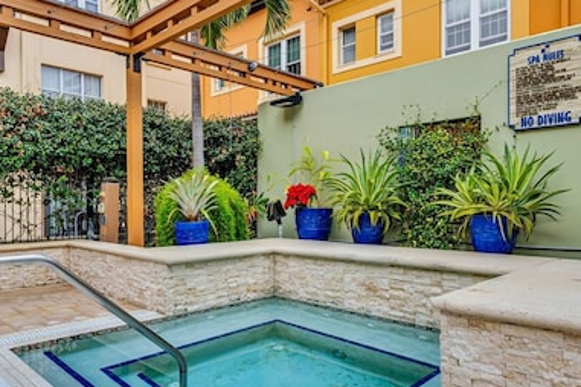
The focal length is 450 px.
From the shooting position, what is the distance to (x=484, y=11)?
890 centimetres

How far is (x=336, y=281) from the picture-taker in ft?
18.6

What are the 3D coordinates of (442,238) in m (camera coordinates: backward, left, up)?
(-6.38, -2.16, -0.65)

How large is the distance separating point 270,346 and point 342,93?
204 inches

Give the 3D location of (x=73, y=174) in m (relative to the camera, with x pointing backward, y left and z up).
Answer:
(-7.67, 3.75, 0.31)

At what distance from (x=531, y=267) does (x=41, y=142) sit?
7.05 metres

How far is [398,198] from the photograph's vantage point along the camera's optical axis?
22.4 feet

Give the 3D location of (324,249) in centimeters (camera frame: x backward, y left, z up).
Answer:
(-622, -46, -79)

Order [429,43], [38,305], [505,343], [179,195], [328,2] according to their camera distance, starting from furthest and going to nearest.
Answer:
[328,2] > [429,43] > [179,195] > [38,305] > [505,343]

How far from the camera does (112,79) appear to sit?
510 inches

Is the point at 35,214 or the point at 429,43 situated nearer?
the point at 35,214

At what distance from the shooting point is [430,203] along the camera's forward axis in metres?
6.49

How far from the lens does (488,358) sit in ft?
8.36

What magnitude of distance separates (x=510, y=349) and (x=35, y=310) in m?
5.11

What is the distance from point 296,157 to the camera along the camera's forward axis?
8.85 meters

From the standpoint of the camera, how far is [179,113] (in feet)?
48.1

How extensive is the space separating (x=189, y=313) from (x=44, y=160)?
387cm

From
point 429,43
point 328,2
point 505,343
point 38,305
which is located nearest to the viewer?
point 505,343

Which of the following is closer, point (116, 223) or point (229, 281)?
point (229, 281)

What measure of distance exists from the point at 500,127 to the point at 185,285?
4.71 meters

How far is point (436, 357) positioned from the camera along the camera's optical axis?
12.9 feet

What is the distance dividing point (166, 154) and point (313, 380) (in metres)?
6.23

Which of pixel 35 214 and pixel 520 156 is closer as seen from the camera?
pixel 520 156
